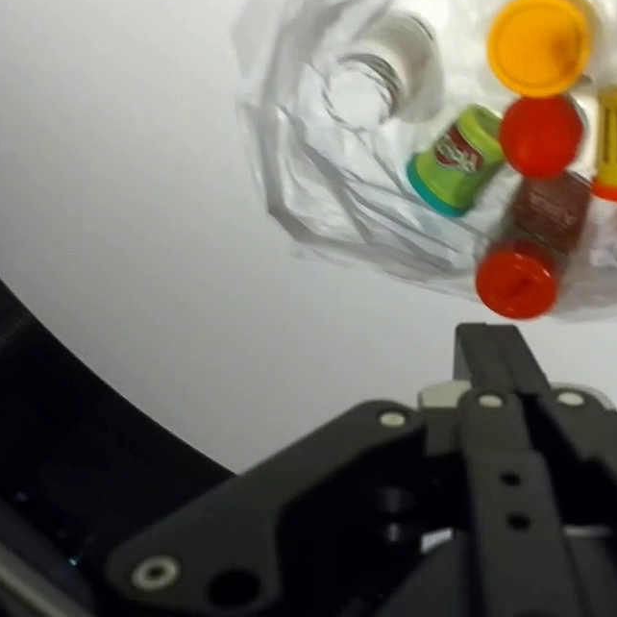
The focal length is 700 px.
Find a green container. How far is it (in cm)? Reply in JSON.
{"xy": [451, 168], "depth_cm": 42.2}
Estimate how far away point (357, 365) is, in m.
0.63
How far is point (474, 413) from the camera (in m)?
0.12
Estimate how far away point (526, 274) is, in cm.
36.7
